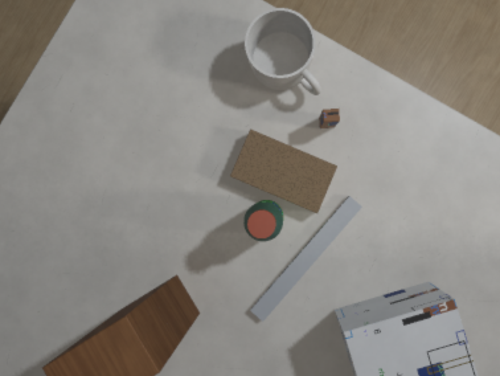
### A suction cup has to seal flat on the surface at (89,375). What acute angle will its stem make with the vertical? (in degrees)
0°

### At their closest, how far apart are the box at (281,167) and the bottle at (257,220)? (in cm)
0.8 centimetres

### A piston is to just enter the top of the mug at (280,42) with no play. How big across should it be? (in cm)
7.8 centimetres

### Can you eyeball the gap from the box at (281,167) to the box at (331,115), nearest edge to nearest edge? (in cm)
3.9 centimetres

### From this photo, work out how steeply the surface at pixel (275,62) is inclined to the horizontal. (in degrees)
0°

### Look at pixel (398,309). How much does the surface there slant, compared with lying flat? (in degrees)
89°

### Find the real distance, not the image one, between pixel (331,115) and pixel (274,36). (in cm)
15.1 centimetres

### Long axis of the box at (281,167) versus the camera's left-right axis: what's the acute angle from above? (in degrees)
23°

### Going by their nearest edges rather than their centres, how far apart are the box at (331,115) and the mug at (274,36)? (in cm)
2.3 centimetres

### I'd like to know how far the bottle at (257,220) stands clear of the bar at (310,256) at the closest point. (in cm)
4.1 centimetres

